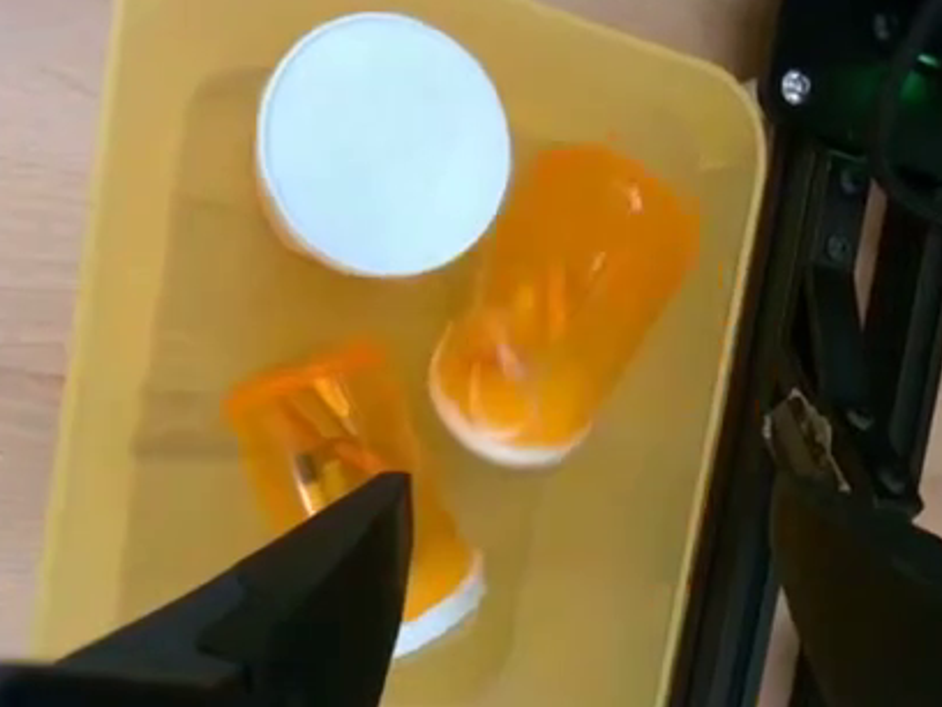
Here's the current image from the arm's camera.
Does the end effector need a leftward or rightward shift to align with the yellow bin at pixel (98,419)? left
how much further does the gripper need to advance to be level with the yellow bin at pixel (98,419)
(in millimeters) 66
